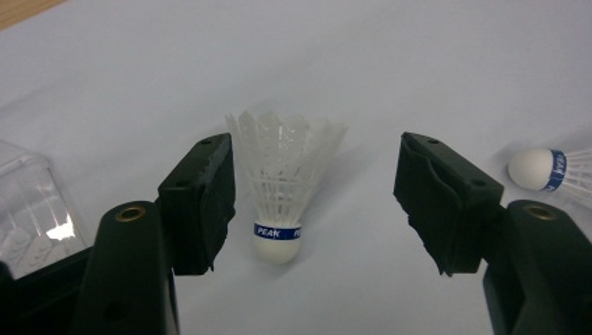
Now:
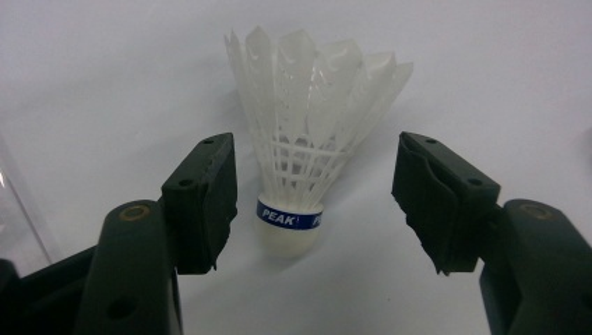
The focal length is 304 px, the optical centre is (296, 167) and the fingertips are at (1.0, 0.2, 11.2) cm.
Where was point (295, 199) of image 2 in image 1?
[280, 218]
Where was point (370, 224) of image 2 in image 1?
[342, 238]
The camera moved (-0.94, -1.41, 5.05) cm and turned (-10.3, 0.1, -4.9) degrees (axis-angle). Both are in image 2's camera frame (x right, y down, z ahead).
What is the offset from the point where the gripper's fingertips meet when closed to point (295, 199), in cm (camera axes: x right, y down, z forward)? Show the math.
Match in image 1: (280, 218)
Lens distortion: small
Corrected for the turn = (280, 218) rotated by (10.3, -0.1, 4.9) degrees = (278, 161)
Disparity in y = 161 - 199 = -38 px
Pixels from centre = 161 - 167 = -6 px
Depth = (focal length * move down - pixels from centre * move ahead) / disparity = (304 * (-1.41) - (-6) * 5.05) / (-38) = (-428.64 - (-30.3)) / (-38) = -398.34 / (-38) = 10.5 cm
Right of the camera = (x - centre x) * depth / focal length = (295 - 296) * 10.5 / 304 = 0.0 cm
Down from the camera = (y - centre y) * depth / focal length = (199 - 167) * 10.5 / 304 = 1.1 cm
Offset = (right, down, depth) - fingertips = (0.0, 1.1, 10.5) - (1.0, 0.2, 11.2) = (-1.0, 0.9, -0.7) cm
Is that point where the fingertips would close? yes
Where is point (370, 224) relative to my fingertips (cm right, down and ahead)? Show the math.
Match in image 1: (342, 238)
Lens distortion: small
Corrected for the turn = (342, 238) rotated by (10.3, -0.1, 4.9) degrees = (336, 186)
Disparity in y = 186 - 224 = -38 px
Pixels from centre = 186 - 167 = 19 px
Depth = (focal length * move down - pixels from centre * move ahead) / disparity = (304 * (-1.41) - 19 * 5.05) / (-38) = (-428.64 - 95.95) / (-38) = -524.59 / (-38) = 13.8 cm
Right of the camera = (x - centre x) * depth / focal length = (370 - 296) * 13.8 / 304 = 3.4 cm
Down from the camera = (y - centre y) * depth / focal length = (224 - 167) * 13.8 / 304 = 2.6 cm
Offset = (right, down, depth) - fingertips = (3.4, 2.6, 13.8) - (1.0, 0.2, 11.2) = (2.4, 2.4, 2.6) cm
Is that point where the fingertips would close? no
